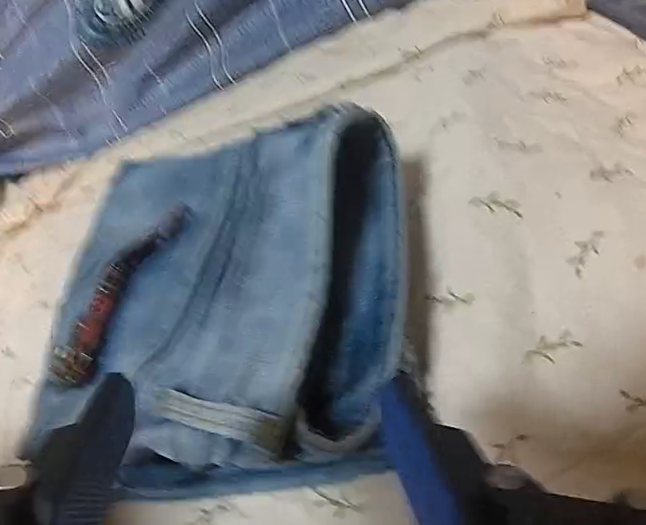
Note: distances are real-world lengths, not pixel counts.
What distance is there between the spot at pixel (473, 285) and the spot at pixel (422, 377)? 5 cm
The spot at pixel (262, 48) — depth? 47 cm
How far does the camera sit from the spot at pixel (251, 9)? 47 cm
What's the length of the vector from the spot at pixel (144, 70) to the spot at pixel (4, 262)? 28 cm
